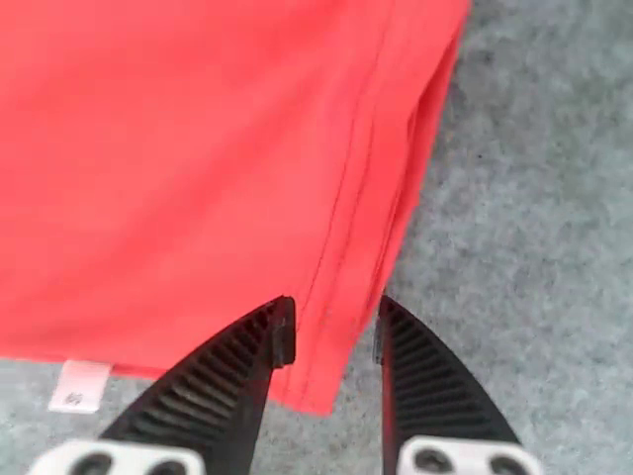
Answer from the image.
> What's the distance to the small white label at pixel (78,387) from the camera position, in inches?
Approximately 7.9 in.
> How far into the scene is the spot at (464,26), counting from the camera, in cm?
Approximately 14.1 cm.
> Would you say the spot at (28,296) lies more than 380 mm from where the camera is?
Nope.
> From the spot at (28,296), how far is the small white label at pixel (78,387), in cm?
Approximately 4.9 cm.
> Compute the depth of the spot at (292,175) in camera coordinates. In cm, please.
Approximately 15.6 cm.
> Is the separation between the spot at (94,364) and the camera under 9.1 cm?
Nope.
